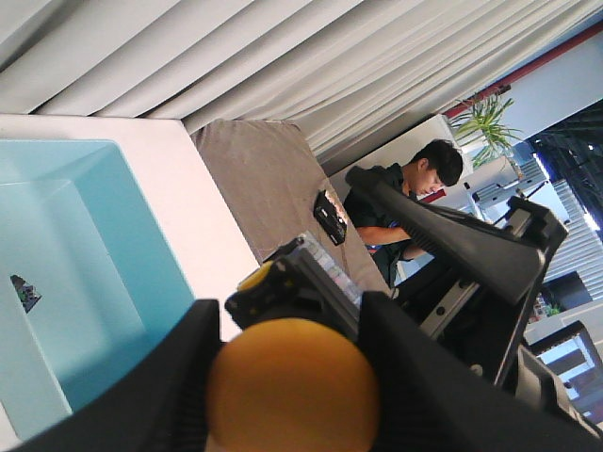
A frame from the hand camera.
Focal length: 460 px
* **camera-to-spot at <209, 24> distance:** 64 centimetres
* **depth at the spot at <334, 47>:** 104 centimetres
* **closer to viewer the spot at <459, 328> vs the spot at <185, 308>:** the spot at <459, 328>
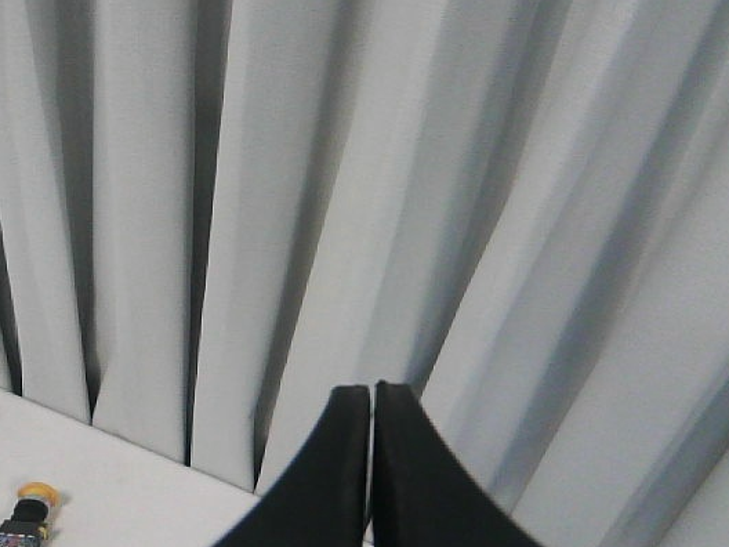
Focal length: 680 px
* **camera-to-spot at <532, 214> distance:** 47 centimetres
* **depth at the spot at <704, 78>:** 45 centimetres
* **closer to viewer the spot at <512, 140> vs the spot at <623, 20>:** the spot at <623, 20>
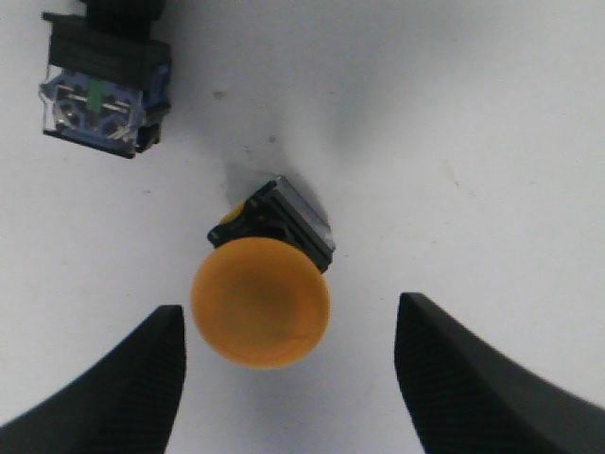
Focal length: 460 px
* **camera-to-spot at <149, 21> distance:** 16 centimetres
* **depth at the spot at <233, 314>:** 13 centimetres
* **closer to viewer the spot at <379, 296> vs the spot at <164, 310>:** the spot at <164, 310>
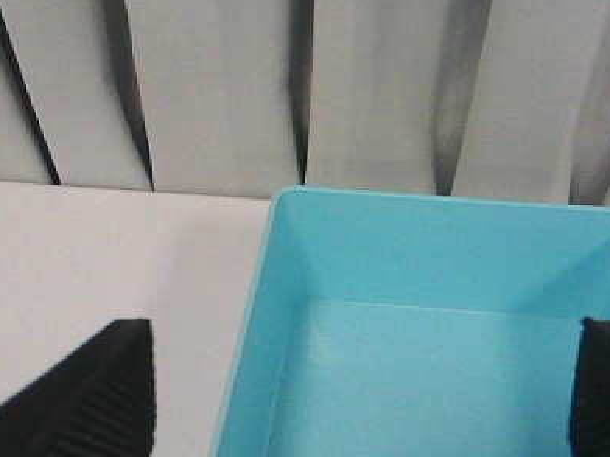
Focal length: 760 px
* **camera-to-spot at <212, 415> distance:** 50 centimetres
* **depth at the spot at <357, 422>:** 49 centimetres
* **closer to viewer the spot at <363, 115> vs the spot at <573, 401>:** the spot at <573, 401>
